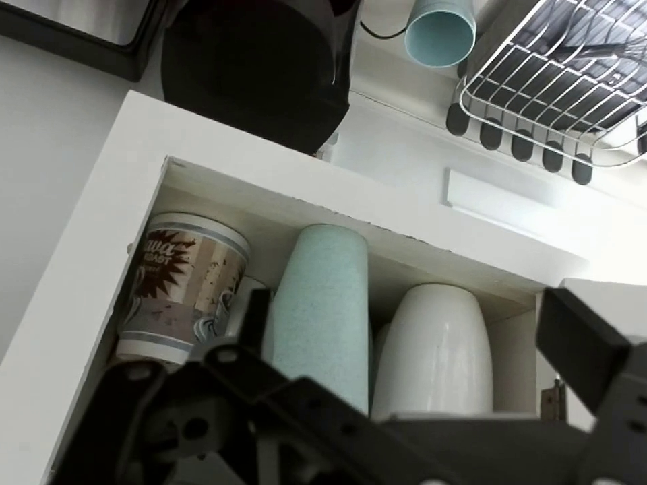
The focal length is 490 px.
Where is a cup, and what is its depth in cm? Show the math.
Pixel: (440, 27)
Edges: (405, 34), (475, 34)
Apparent size = 475 - 405 = 70 px
Physical size ≈ 8.8 cm
Distance from the camera = focal length × physical size / apparent size = 490 × 8.8 / 70 = 61.6 cm
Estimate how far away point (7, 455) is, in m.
0.237
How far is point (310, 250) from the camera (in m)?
0.356
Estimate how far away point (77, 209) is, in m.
0.287
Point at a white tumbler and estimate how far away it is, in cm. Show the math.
Pixel: (434, 376)
Edges: (381, 353), (489, 348)
Apparent size = √((489 - 381)² + (353 - 348)²) = 108 px
Physical size ≈ 8.7 cm
Distance from the camera = focal length × physical size / apparent size = 490 × 8.7 / 108 = 39.5 cm
